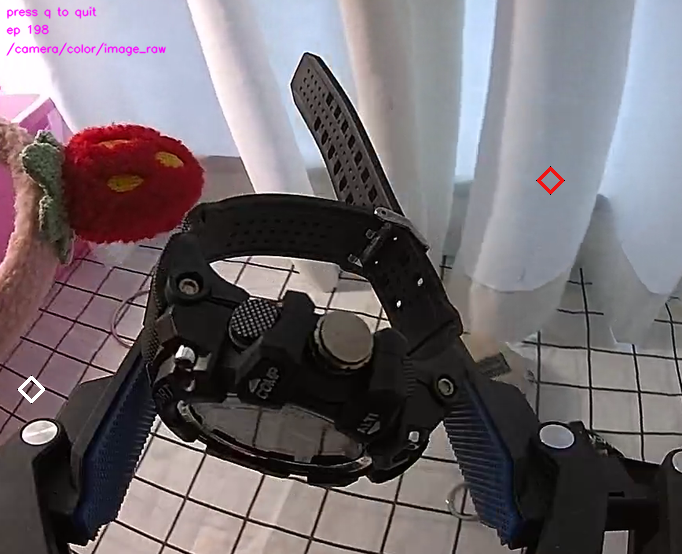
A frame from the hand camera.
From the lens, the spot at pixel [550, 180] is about 271 mm away.
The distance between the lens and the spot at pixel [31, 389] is 370 mm.
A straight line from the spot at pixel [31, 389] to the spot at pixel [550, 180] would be 452 mm long.
